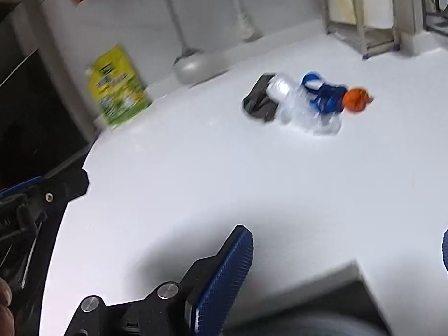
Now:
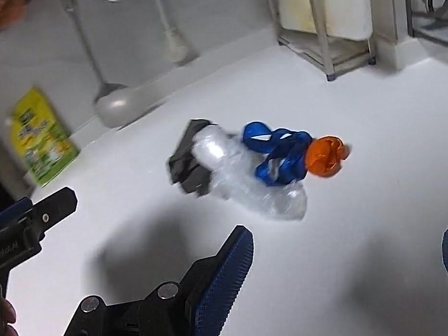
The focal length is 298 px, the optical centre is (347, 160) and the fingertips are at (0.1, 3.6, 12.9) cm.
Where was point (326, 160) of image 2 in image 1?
[355, 101]
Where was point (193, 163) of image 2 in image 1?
[264, 100]
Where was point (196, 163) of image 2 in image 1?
[267, 100]
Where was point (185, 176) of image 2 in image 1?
[256, 109]
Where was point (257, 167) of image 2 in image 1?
[310, 101]
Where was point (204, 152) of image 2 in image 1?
[275, 90]
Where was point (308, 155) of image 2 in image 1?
[344, 98]
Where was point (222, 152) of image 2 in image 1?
[288, 90]
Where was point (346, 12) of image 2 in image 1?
[377, 8]
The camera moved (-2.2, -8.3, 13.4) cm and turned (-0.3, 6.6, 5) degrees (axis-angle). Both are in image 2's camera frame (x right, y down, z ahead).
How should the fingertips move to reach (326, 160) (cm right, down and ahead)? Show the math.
In image 1: (355, 101)
Lens distortion: small
With the camera's turn undone = (355, 101) rotated by (0.3, -6.6, -5) degrees = (315, 100)
Parallax in y = 100 - 160 = -60 px
Pixels from centre = 100 - 160 = -60 px
Depth = (focal length * move down - pixels from centre * move ahead) / parallax = (298 * (-8.3) - (-60) * 13.4) / (-60) = (-2473.4 - (-804)) / (-60) = -1669.4 / (-60) = 27.8 cm
Right of the camera = (x - centre x) * depth / focal length = (326 - 347) * 27.8 / 298 = -2.0 cm
Down from the camera = (y - centre y) * depth / focal length = (160 - 160) * 27.8 / 298 = 0.0 cm
From the fingertips = (right, down, depth) - fingertips = (-2.0, 0.0, 27.8) - (0.1, 3.6, 12.9) = (-2.1, -3.6, 14.9) cm
Between the fingers? no
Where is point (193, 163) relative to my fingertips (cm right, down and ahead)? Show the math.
In image 1: (264, 100)
Lens distortion: too large to triangulate
Depth by eye ≈ 28.4 cm
Right of the camera ≈ -16.3 cm
Down from the camera ≈ 0.3 cm
From the fingertips = (right, down, depth) - fingertips = (-16.3, 0.3, 28.4) - (0.1, 3.6, 12.9) = (-16.4, -3.3, 15.5) cm
Between the fingers? no
